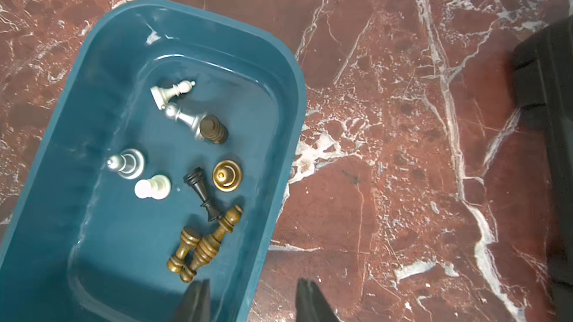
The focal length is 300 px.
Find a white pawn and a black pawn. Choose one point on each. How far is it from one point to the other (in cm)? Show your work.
White pawn: at (154, 186), depth ~ 24.4 cm
Black pawn: at (194, 179), depth ~ 24.4 cm
Offset in the image plane ~ 3.4 cm
Depth offset = 24.4 - 24.4 = 0.0 cm
Distance = sqrt(offset in the image plane**2 + depth offset**2) = sqrt(3.4**2 + 0.0**2) = 3.4 cm
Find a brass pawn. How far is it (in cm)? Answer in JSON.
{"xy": [206, 250], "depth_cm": 23.4}
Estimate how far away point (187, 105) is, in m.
0.266
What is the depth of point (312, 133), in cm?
26.1
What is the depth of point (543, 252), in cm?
23.7
